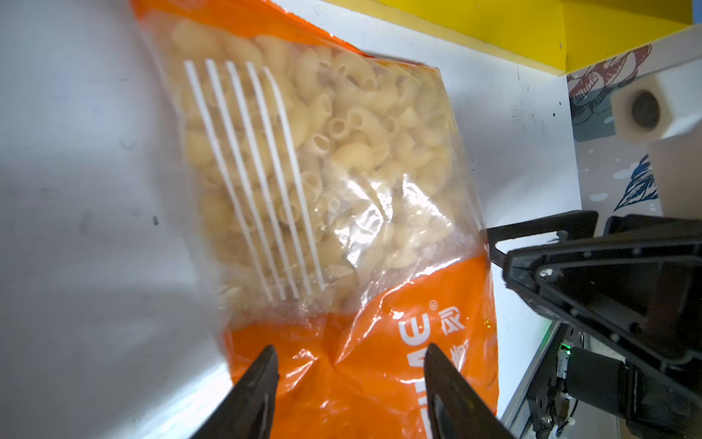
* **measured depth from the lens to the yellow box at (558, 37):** 37.8 centimeters
